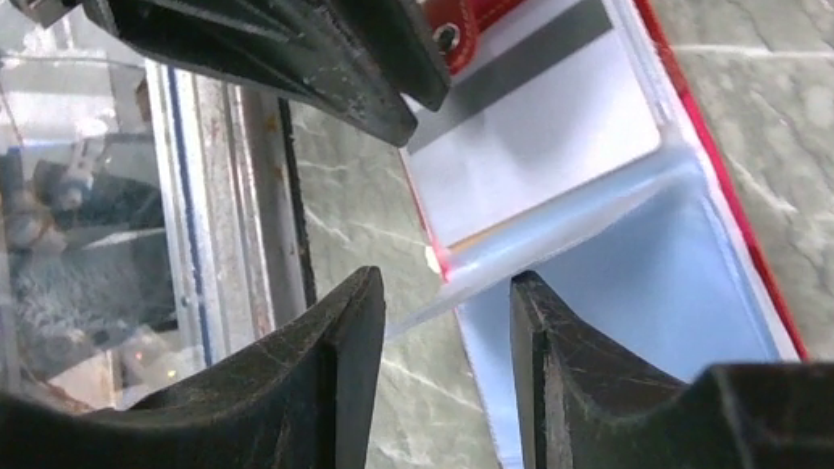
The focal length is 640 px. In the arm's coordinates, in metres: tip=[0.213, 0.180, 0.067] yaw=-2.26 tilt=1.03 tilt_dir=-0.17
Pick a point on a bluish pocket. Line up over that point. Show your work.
Bluish pocket: at (652, 290)
Going straight down, the gripper lands at: (569, 256)
Offset right in the picture ≈ 0.025 m
Offset up in the picture ≈ -0.008 m
Picture right, in the arm's axes = (cos(yaw), sin(yaw)) = (cos(-2.26), sin(-2.26)) = (-0.636, -0.772)
Picture up, in the arm's axes = (-sin(yaw), cos(yaw)) = (0.772, -0.636)
Move = offset right * picture right + offset up * picture up = 0.025 * (-0.636, -0.772) + (-0.008) * (0.772, -0.636) = (-0.022, -0.014) m
New position = tip + move = (0.213, 0.180) + (-0.022, -0.014) = (0.191, 0.166) m
Distance to move = sqrt((-0.022)^2 + (-0.014)^2) = 0.026 m
Already lined up (within 0.02 m)? 0.026 >= 0.02, so no
